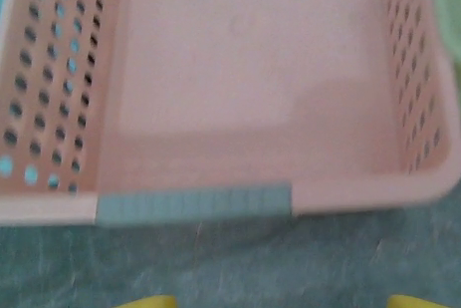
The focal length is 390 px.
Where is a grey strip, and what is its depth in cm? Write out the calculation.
Pixel: (224, 202)
Opposite edges: (97, 211), (291, 199)
Size in the image = √((291 − 97)² + (211 − 199)²) = 194 px
Actual size ≈ 8.0 cm
Depth = focal length × actual size ÷ size in the image = 390 × 8.0 ÷ 194 = 16.1 cm
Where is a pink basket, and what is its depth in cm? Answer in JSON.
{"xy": [195, 75], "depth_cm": 26.6}
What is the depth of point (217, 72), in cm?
26.3
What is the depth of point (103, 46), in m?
0.26
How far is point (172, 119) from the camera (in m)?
0.26
